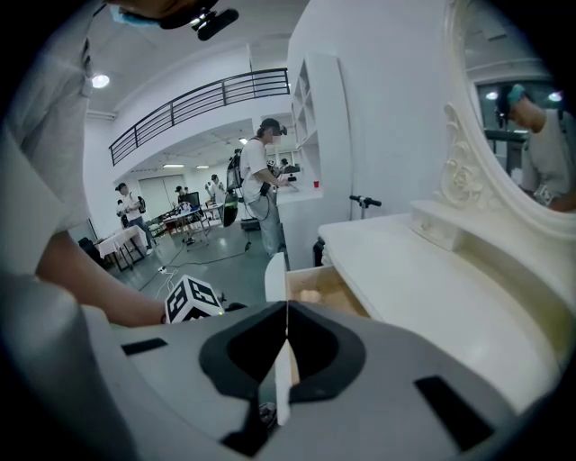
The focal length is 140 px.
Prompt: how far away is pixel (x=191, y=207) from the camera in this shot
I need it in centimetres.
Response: 228.3 cm

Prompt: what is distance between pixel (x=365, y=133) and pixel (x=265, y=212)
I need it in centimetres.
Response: 105.1 cm

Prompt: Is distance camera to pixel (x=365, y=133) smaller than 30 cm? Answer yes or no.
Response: no

